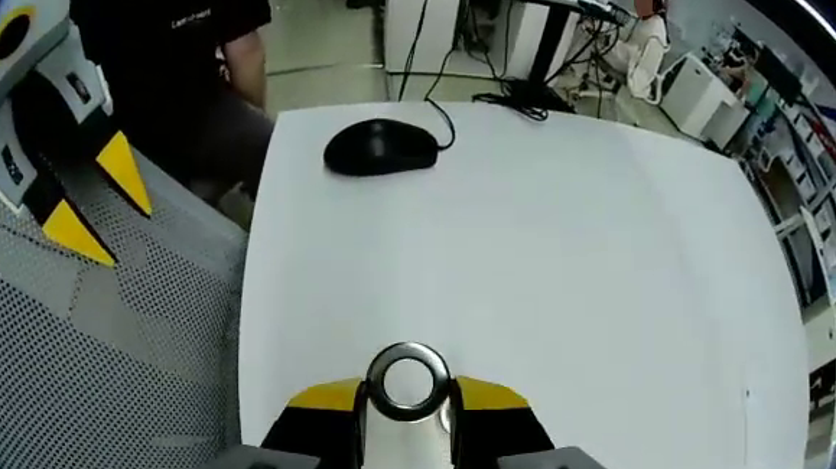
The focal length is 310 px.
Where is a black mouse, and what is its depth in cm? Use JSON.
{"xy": [379, 146], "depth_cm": 27.5}
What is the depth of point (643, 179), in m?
0.320
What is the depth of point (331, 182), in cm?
28.7
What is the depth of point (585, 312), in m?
0.225
